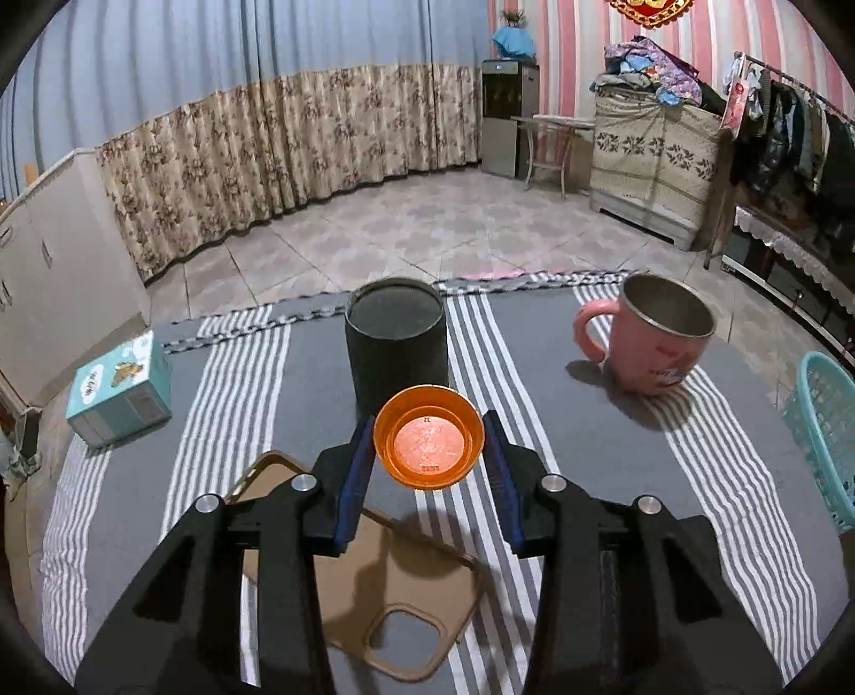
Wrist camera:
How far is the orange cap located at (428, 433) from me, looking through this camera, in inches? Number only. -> 4.5
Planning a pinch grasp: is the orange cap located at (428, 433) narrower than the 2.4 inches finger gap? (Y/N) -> Y
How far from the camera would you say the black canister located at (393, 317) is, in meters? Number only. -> 0.175
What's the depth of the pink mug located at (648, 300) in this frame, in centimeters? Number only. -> 20.4
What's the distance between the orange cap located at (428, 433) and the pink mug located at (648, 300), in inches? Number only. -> 7.7
